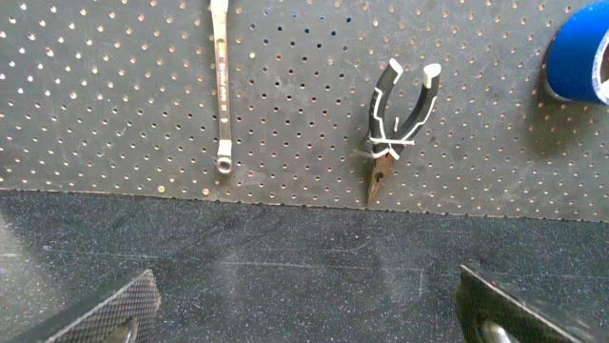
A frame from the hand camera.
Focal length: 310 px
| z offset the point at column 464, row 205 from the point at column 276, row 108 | 0.059 m |
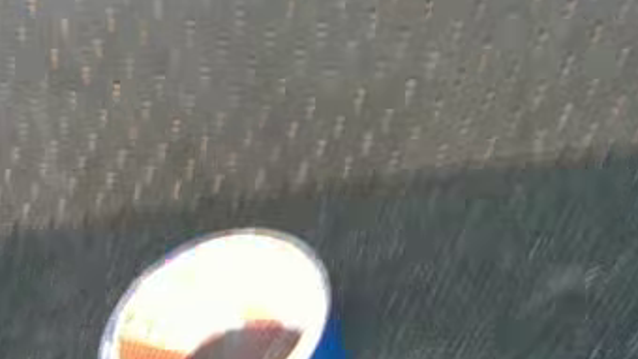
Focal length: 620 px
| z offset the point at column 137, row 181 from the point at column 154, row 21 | 0.052 m |
